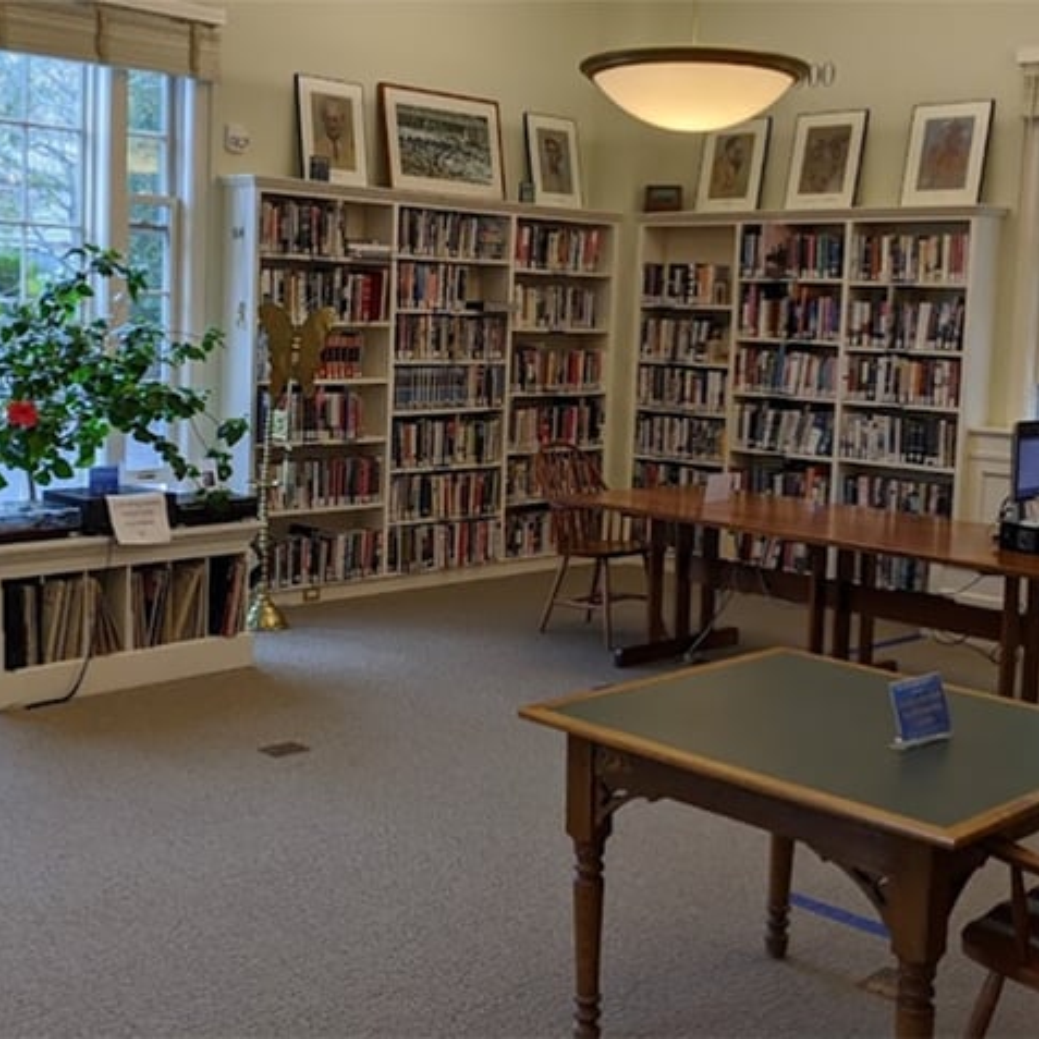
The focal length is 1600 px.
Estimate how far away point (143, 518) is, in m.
5.953
